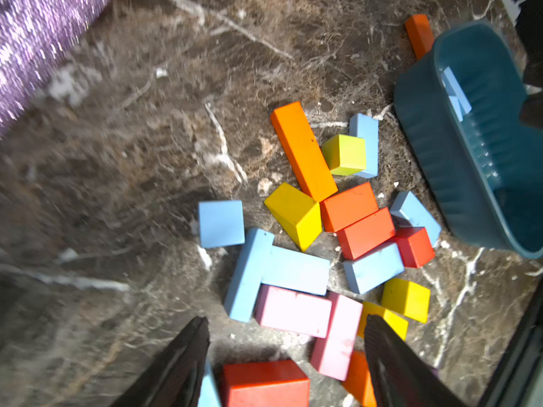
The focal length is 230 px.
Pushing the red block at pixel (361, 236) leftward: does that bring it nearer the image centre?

Yes.

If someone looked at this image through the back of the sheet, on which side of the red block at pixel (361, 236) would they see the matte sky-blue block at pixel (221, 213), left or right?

Right.

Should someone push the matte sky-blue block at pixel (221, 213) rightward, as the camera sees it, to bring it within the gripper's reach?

Yes.

